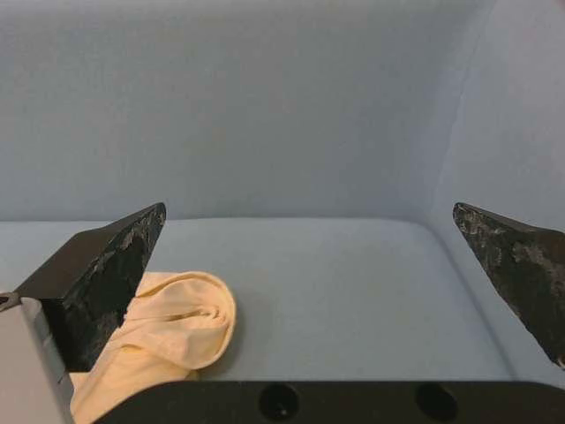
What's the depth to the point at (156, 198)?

That's 526 mm.

